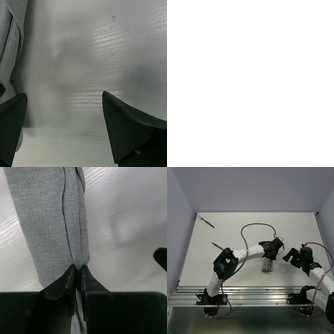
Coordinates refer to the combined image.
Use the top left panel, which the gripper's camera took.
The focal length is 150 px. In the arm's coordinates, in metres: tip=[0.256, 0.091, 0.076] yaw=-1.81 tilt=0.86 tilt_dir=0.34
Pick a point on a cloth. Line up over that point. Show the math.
Cloth: at (7, 33)
Where the gripper would land: (87, 85)
Offset right in the picture: about -0.100 m
Offset up in the picture: about 0.067 m
Picture right, in the arm's axes = (cos(yaw), sin(yaw)) = (cos(-1.81), sin(-1.81)) = (-0.237, -0.972)
Picture up, in the arm's axes = (-sin(yaw), cos(yaw)) = (0.972, -0.237)
Move = offset right * picture right + offset up * picture up = -0.100 * (-0.237, -0.972) + 0.067 * (0.972, -0.237) = (0.089, 0.081) m
Goal = tip + move = (0.256, 0.091) + (0.089, 0.081) = (0.345, 0.172) m
Distance to move = sqrt(0.089^2 + 0.081^2) = 0.120 m
Already lined up (within 0.02 m)? 0.120 >= 0.02, so no
